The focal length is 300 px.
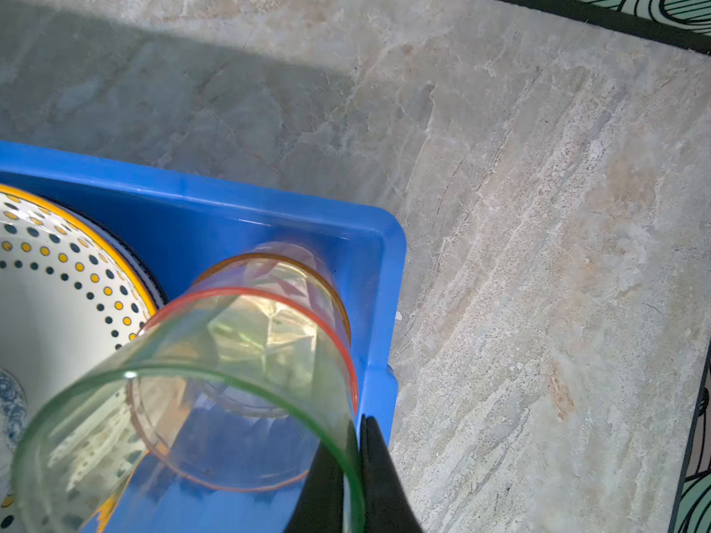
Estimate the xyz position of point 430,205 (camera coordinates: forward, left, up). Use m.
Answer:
(0.250, -0.062, 0.048)

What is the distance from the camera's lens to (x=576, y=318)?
27.8 cm

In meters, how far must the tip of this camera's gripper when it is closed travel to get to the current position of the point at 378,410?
0.066

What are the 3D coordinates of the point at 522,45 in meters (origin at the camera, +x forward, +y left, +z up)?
(0.247, -0.137, 0.170)

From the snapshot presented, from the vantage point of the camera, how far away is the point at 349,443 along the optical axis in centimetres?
7.7

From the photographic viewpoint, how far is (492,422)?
277 millimetres

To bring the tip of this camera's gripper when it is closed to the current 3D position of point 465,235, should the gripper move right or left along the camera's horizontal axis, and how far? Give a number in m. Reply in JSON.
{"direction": "right", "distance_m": 0.095}

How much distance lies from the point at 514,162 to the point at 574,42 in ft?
0.349

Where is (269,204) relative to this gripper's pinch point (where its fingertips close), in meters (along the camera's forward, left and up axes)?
(0.043, 0.037, 0.076)

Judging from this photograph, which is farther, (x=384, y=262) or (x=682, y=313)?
(x=682, y=313)

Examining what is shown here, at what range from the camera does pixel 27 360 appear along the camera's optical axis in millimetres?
188

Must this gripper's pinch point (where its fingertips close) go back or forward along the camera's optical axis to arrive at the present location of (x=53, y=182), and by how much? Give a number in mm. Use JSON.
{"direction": "forward", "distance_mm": 34}

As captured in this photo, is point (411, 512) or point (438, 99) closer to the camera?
point (411, 512)

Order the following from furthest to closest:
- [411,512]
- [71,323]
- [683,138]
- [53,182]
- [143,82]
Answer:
[683,138], [143,82], [71,323], [53,182], [411,512]

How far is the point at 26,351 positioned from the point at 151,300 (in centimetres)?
10.2

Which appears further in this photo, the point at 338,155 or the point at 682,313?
the point at 682,313

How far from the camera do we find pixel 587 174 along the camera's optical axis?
10.45 inches

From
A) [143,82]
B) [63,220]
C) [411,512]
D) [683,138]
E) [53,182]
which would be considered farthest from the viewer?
[683,138]

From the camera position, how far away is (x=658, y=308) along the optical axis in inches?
11.34

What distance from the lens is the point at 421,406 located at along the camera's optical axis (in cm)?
26.6

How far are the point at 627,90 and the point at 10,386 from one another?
48.4 centimetres

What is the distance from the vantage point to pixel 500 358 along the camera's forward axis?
27.2cm

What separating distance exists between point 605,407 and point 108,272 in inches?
16.54

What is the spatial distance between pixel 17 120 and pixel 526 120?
38.4 centimetres

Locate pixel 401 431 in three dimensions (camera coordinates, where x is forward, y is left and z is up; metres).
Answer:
(0.266, -0.040, -0.134)

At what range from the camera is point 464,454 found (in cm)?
27.6
